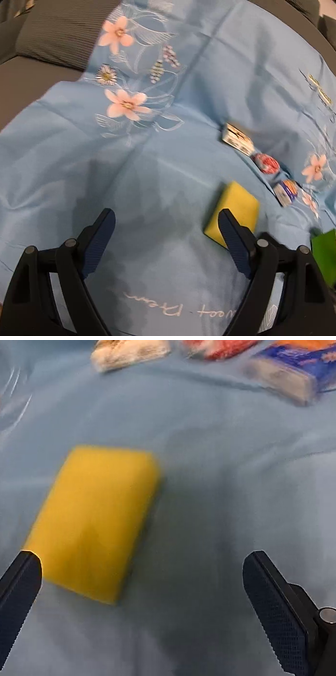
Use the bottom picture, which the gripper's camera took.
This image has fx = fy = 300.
Along its longest axis, how long is the yellow sponge at pixel (92,520)? No need to be exact.
Answer:
about 9 centimeters
How far off is the yellow sponge at pixel (92,520) from whoever took this picture? No need to be exact.
Answer:
about 16 centimeters
